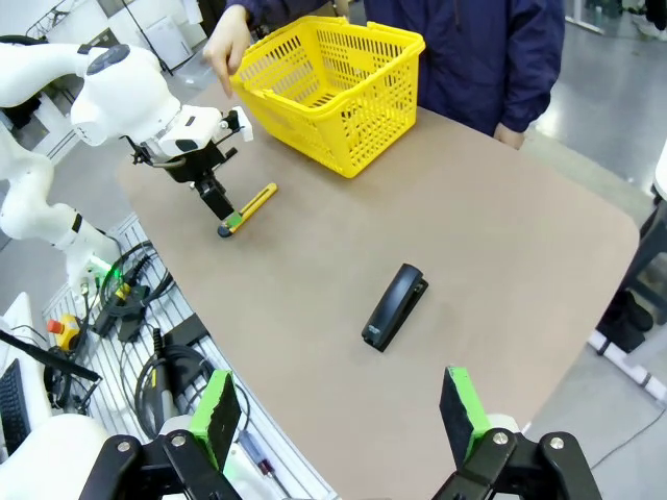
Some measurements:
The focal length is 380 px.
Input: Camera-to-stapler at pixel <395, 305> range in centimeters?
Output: About 48.0 centimetres.
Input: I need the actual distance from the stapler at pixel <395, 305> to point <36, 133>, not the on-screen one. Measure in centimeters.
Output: Approximately 475.9 centimetres.
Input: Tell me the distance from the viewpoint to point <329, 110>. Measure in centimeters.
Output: About 50.4 centimetres from the camera.
